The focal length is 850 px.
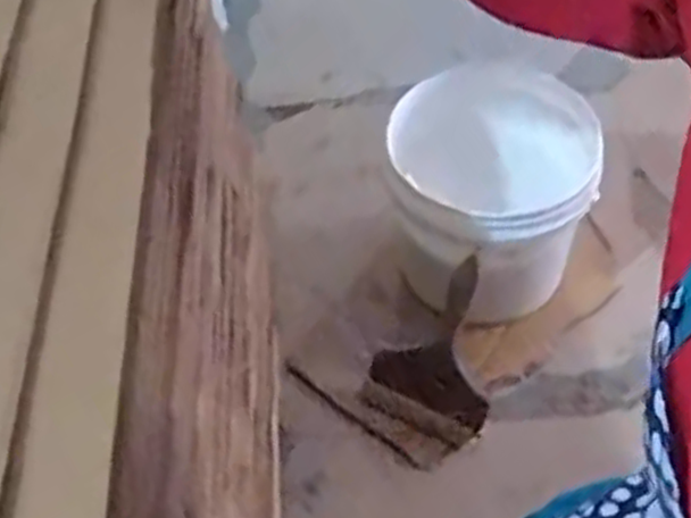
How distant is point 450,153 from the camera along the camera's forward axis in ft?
2.70

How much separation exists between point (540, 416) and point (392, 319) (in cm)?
19.0

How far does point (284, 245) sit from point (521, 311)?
307 mm

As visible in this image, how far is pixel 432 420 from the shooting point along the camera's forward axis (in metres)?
0.88

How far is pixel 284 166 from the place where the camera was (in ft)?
3.71

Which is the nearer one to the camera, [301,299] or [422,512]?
[422,512]

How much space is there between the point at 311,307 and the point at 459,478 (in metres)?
0.27

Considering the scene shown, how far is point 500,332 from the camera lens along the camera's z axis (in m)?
0.92

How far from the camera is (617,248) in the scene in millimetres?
998

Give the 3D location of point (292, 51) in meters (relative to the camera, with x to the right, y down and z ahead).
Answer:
(-0.077, -0.302, 1.240)

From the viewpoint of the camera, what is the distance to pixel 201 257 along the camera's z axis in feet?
1.78

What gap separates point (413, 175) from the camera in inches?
31.63

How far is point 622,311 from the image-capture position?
917 millimetres

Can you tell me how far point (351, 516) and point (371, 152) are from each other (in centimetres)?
48.4

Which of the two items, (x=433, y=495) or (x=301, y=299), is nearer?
(x=433, y=495)

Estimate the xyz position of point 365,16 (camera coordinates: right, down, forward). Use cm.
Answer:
(2.9, -35.3, 123.5)

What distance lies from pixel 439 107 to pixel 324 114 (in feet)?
1.18

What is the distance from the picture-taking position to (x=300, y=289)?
102.5 centimetres

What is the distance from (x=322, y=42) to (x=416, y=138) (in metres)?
0.47

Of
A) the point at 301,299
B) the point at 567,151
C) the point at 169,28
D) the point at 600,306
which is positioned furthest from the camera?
the point at 301,299

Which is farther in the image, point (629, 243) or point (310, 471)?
point (629, 243)

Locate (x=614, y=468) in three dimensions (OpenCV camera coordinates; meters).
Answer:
(0.266, 0.208, 0.829)

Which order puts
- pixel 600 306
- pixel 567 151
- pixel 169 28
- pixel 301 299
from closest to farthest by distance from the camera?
pixel 169 28
pixel 567 151
pixel 600 306
pixel 301 299
